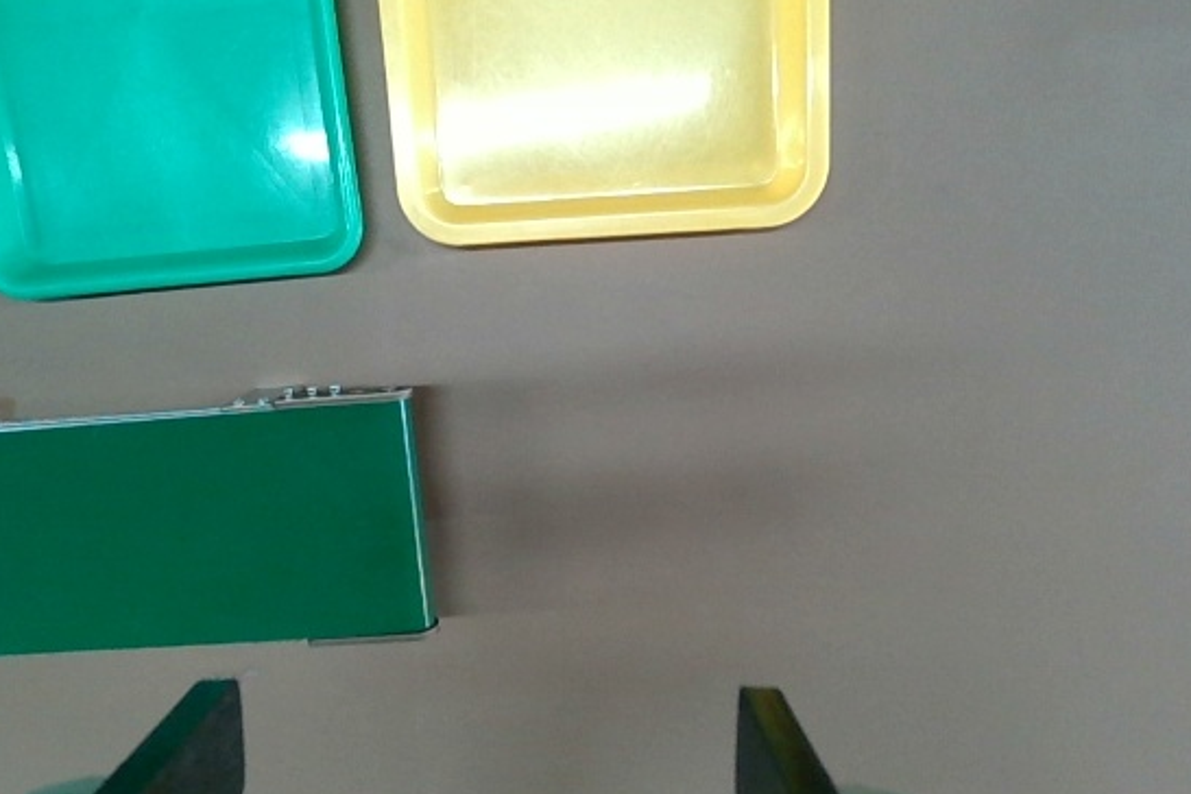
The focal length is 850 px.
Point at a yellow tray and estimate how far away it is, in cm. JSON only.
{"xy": [605, 46], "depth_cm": 52.7}
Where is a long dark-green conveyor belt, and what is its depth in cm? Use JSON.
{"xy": [134, 526], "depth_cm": 52.3}
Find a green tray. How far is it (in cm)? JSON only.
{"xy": [134, 68], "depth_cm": 53.6}
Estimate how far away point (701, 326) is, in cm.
56.0
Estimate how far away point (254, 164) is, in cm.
54.6
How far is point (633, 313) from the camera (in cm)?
56.0
